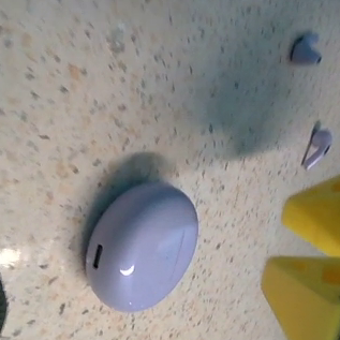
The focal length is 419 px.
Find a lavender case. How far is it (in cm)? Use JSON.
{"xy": [139, 246], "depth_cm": 14.2}
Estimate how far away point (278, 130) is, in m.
0.26
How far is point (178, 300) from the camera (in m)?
0.21
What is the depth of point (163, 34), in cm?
15.3
